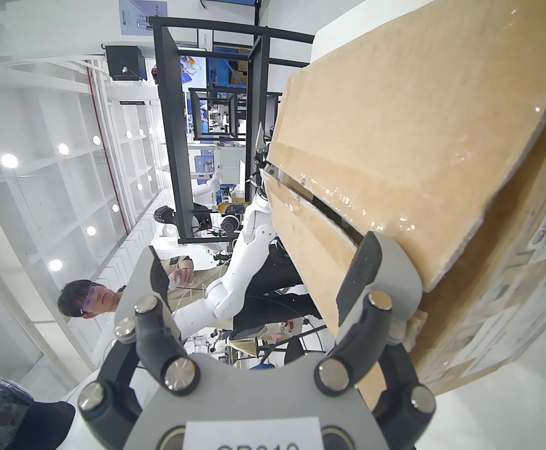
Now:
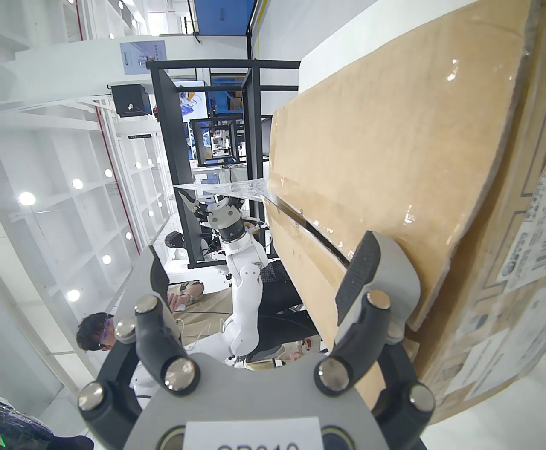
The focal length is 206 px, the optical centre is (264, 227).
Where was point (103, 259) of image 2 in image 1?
[87, 230]
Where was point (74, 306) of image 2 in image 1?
[56, 276]
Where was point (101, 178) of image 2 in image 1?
[89, 145]
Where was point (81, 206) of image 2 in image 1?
[66, 172]
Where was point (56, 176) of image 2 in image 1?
[41, 139]
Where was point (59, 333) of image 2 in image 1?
[40, 301]
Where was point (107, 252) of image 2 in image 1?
[92, 224]
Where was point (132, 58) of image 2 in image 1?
[130, 17]
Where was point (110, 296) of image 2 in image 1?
[93, 268]
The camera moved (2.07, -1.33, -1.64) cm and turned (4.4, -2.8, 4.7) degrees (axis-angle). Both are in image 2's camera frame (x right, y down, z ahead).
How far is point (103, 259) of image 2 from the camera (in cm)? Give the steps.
Match in image 1: (87, 230)
Lens distortion: small
Without the rotation = (87, 230) rotated by (-4.4, 2.8, -4.7) degrees = (104, 259)
Shift in x = 104 - 103 = 1 px, too small to triangulate
Depth by eye ≈ 424.3 cm
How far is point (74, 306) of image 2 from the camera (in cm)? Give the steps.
Match in image 1: (56, 276)
Lens distortion: too large to triangulate
Depth by eye ≈ 351.4 cm
